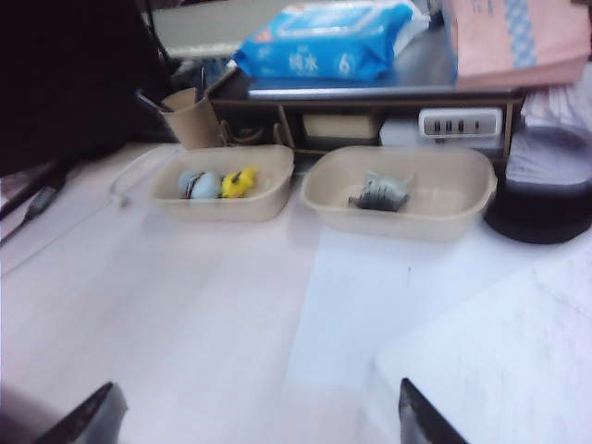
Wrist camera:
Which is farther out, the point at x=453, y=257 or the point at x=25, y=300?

the point at x=25, y=300

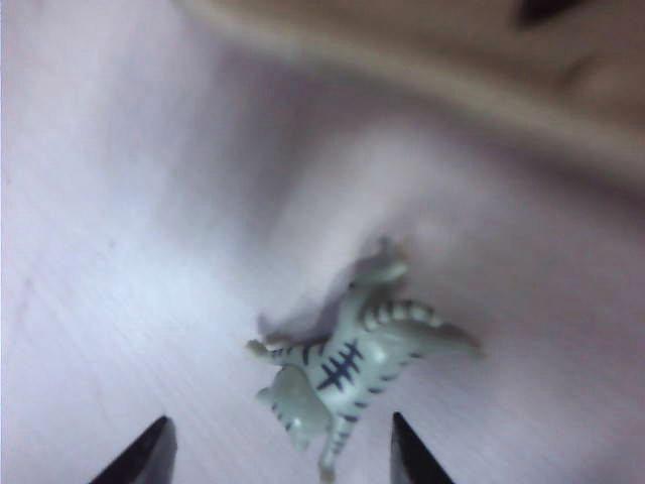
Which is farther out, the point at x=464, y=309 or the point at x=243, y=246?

the point at x=243, y=246

